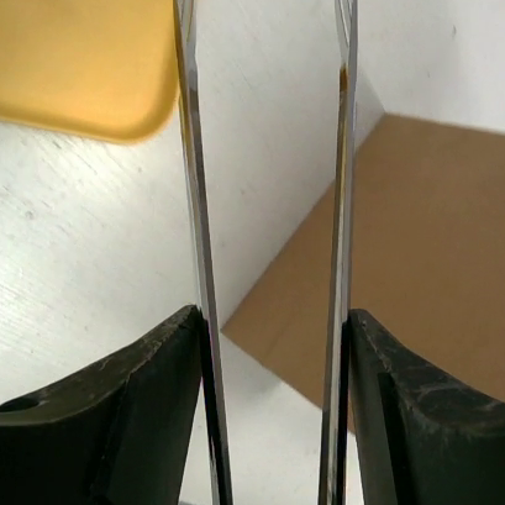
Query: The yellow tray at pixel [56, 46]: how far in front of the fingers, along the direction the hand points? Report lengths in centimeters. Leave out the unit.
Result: 17.6
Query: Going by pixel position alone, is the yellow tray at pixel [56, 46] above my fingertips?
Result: yes
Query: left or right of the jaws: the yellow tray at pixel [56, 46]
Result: left
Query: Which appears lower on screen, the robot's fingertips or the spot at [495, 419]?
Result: the spot at [495, 419]
